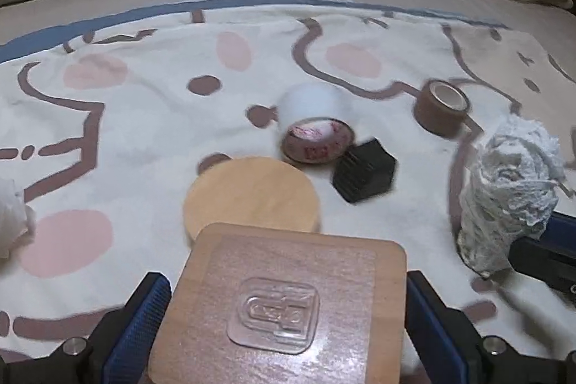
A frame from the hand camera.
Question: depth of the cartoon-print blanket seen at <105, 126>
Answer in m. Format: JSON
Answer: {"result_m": 0.208}

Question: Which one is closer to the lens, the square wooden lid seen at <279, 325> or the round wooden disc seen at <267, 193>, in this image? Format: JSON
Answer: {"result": "square wooden lid"}

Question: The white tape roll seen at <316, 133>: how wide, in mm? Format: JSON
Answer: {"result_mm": 39}

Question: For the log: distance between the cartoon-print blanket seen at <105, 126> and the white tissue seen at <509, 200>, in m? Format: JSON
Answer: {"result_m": 0.241}

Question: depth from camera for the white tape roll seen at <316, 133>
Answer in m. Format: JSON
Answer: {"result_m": 0.179}

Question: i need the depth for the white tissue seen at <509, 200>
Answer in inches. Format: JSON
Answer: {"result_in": 4.9}

